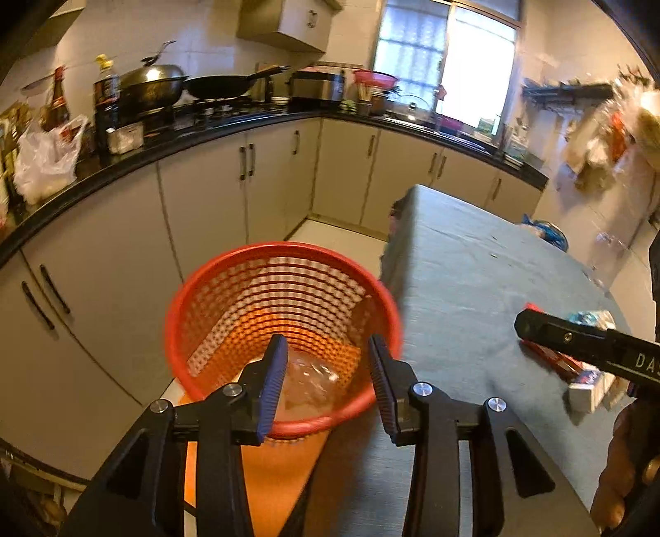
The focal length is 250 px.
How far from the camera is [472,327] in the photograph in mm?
232

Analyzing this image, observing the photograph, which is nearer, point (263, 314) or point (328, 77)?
point (263, 314)

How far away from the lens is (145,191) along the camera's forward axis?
46.4 centimetres

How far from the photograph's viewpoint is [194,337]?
21.2 centimetres

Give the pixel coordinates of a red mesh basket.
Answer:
(231, 281)

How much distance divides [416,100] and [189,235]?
182.2 cm

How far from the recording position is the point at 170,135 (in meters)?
0.500

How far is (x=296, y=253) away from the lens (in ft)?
0.936

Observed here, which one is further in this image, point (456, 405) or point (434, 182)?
point (434, 182)

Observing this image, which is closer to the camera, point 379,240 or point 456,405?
point 456,405

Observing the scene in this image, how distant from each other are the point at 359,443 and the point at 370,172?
1.494 m

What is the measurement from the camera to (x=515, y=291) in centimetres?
29.7

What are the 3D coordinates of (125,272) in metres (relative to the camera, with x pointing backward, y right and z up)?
(-0.473, -0.495, 0.005)

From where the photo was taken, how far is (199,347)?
0.218 meters

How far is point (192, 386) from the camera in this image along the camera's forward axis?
0.483ft

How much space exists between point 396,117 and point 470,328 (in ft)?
6.185

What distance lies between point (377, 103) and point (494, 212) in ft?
3.411

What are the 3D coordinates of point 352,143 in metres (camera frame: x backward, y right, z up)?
(-1.354, 0.146, 0.774)
